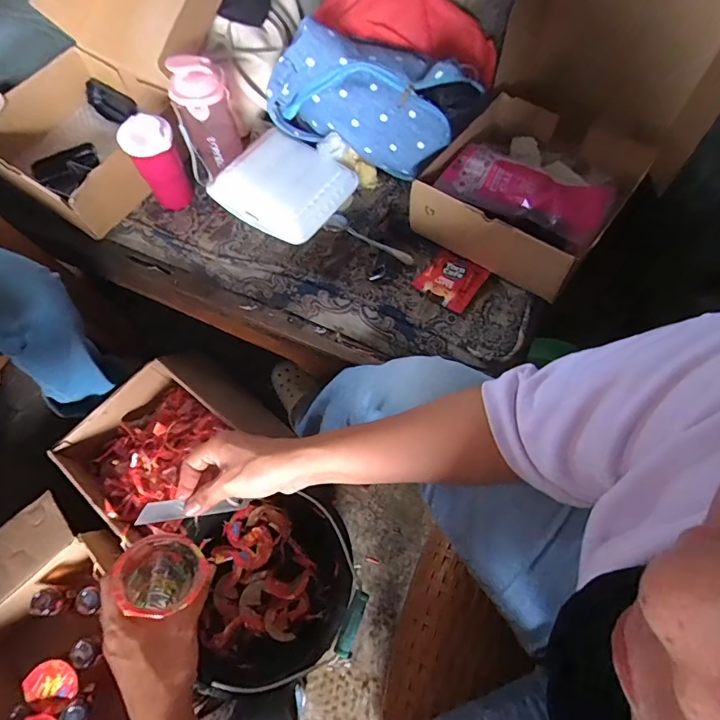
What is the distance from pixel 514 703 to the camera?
44.6 cm

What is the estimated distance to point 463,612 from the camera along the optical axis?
0.520 metres

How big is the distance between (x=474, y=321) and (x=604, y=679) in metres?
0.465

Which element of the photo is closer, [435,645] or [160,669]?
[160,669]

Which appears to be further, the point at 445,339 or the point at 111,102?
the point at 111,102

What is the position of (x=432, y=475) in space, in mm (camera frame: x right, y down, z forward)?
(67, 107, 420)

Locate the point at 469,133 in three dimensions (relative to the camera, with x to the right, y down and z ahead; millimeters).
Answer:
(174, -359, 715)

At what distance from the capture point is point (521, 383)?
15.72 inches

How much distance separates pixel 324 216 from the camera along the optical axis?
69.2 centimetres

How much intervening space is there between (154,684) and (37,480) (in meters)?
0.613

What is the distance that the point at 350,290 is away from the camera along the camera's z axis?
26.61 inches

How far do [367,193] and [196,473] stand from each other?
1.785 feet

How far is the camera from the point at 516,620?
1.528ft

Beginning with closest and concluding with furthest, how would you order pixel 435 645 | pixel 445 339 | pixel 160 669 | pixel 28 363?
pixel 160 669
pixel 435 645
pixel 445 339
pixel 28 363

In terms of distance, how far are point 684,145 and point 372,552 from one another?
950mm

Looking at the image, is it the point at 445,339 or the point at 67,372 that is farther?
the point at 67,372

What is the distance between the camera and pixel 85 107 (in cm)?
82.8

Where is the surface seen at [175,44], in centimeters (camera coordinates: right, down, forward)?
(-28.2, -48.2, 68.9)

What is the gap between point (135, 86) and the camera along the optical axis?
0.773 meters

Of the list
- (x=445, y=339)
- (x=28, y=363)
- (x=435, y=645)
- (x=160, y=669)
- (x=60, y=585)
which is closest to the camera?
(x=160, y=669)

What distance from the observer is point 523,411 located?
379mm

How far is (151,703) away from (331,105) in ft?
2.393

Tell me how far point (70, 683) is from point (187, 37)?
0.995m
